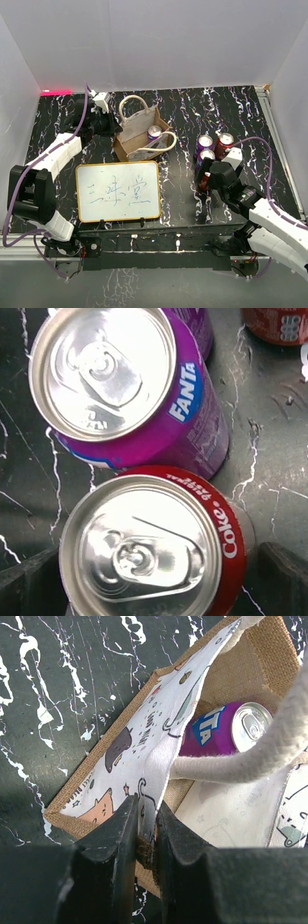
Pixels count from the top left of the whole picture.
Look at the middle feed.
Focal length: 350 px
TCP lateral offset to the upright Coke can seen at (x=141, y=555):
Left 6mm
